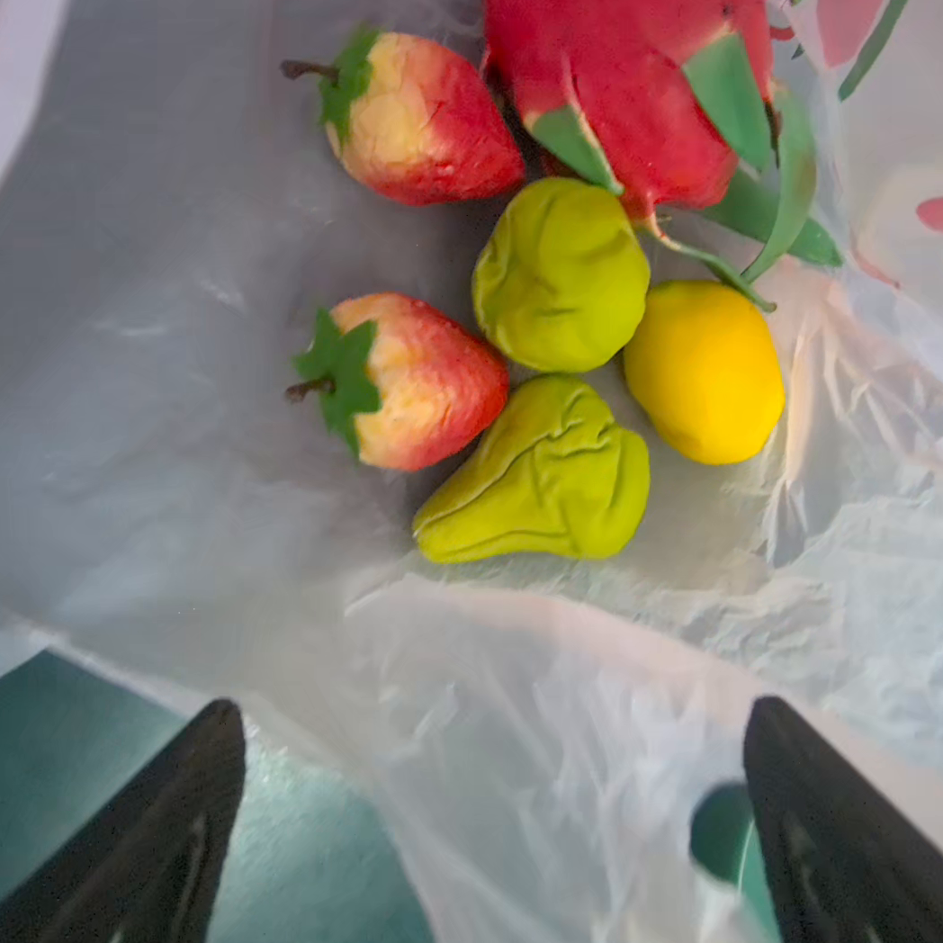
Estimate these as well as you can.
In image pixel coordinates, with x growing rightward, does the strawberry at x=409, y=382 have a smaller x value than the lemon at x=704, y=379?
Yes

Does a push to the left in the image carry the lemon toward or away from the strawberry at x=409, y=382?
Toward

